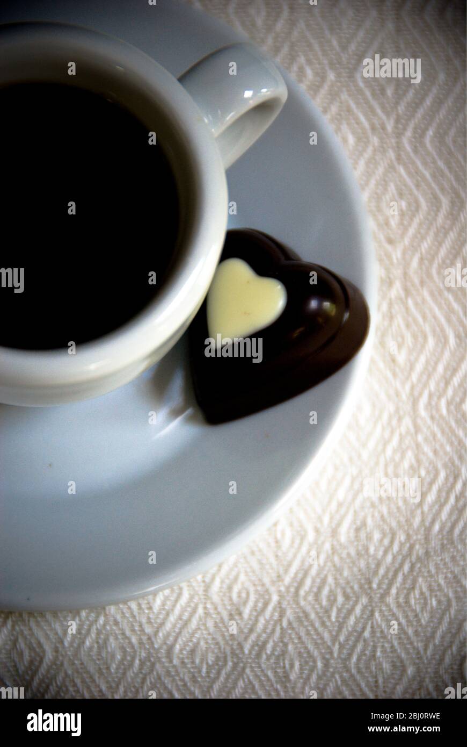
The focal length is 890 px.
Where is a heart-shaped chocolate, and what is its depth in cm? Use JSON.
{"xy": [279, 342], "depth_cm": 17.8}
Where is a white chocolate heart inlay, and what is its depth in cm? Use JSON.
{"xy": [242, 300], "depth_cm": 17.9}
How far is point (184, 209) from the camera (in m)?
0.16
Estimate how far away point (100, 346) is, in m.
0.15
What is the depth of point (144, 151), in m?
0.16
